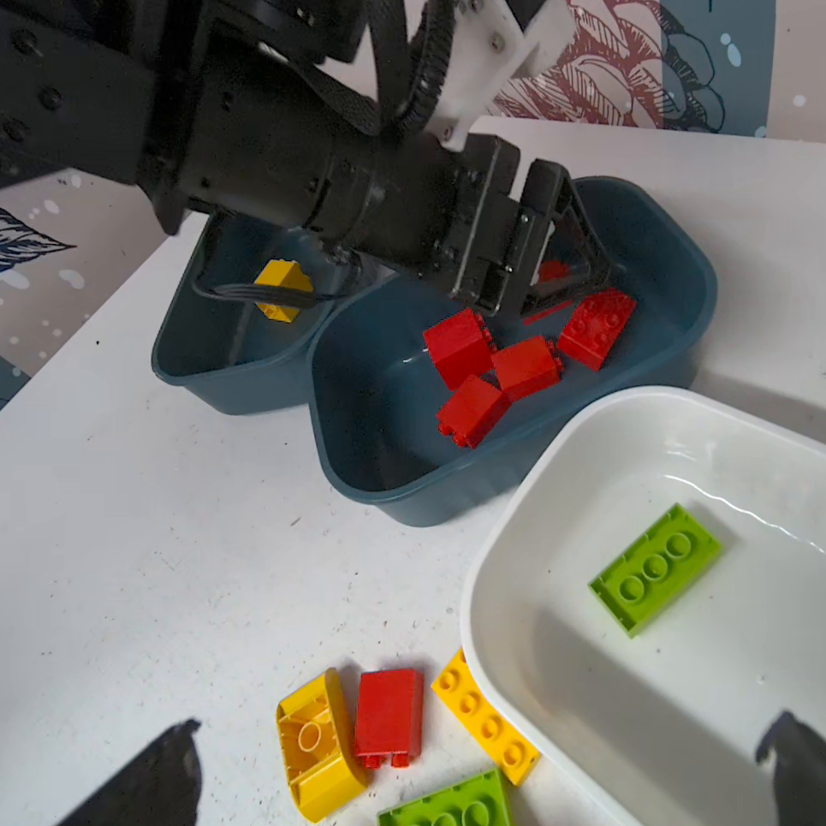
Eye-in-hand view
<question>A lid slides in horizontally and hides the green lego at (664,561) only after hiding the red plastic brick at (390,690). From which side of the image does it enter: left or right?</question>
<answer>left</answer>
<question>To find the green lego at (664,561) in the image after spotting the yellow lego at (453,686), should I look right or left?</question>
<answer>right</answer>
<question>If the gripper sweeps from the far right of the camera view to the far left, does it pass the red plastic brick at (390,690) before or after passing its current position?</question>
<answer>after</answer>
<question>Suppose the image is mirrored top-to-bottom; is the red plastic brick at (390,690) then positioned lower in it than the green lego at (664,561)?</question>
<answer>no</answer>
